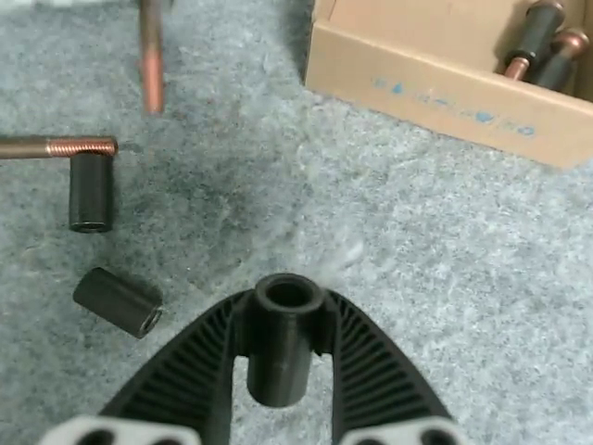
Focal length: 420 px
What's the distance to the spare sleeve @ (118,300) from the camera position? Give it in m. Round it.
0.18 m
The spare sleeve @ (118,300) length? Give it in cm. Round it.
4 cm
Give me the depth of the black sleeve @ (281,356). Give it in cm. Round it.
12 cm
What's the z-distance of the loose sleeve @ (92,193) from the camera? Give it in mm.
192 mm
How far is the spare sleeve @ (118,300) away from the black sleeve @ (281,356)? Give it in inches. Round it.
4 in
